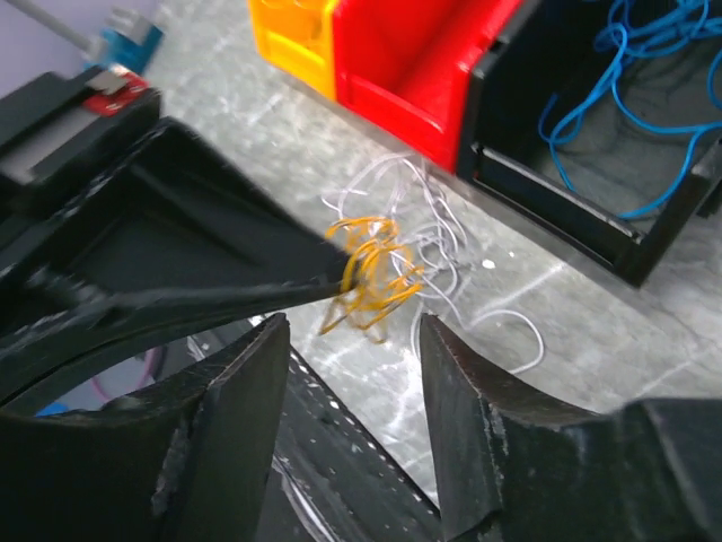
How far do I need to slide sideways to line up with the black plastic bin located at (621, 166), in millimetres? Close to 148mm right.
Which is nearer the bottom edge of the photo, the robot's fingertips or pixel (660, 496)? Pixel (660, 496) is nearer the bottom of the photo than the robot's fingertips.
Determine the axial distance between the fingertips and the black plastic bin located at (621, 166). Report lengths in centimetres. That'd be 12.5cm.
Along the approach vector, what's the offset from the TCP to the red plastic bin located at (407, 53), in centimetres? Roughly 26.2cm.
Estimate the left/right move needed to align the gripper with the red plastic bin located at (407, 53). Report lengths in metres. Should be 0.032m right.
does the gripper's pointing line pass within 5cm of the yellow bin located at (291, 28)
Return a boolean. False
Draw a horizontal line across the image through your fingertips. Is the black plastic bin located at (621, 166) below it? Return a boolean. False.
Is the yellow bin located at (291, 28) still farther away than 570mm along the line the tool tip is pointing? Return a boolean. False
